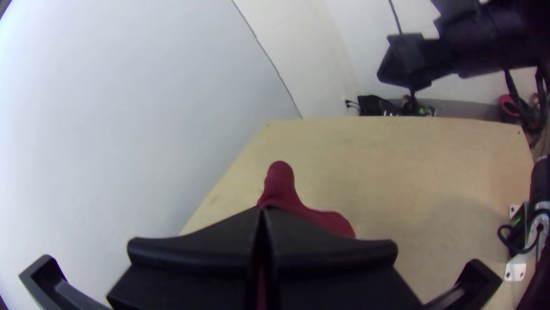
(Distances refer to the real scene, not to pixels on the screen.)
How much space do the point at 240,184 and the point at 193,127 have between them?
257 mm

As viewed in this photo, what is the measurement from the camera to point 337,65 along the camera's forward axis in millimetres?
1241

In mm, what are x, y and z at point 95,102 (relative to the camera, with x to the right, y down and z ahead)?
(-445, -151, 378)

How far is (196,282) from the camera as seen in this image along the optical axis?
37 millimetres

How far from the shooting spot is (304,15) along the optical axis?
0.956m

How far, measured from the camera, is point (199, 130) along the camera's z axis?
0.612 metres

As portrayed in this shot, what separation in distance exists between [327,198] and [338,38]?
147.3cm

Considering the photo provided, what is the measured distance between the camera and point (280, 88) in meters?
0.857

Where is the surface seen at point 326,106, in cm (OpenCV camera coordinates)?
(40.6, -32.3, 114.7)

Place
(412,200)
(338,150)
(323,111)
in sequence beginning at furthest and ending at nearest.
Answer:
(323,111)
(338,150)
(412,200)

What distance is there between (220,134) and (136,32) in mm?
458

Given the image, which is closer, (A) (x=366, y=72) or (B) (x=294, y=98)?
(B) (x=294, y=98)

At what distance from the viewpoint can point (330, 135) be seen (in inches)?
17.14

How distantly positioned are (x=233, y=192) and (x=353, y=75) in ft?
5.118

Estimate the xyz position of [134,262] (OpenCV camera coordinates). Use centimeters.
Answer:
(-3.3, 2.7, 3.8)

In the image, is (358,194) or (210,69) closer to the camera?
(358,194)

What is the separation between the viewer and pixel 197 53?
22.53 inches

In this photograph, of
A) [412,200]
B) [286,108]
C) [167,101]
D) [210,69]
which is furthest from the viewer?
[286,108]

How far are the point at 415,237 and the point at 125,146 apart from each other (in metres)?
0.656

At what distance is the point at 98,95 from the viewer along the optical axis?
38.0cm

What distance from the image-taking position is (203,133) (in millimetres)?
622

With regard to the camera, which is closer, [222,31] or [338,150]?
[338,150]

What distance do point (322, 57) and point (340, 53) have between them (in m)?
0.324
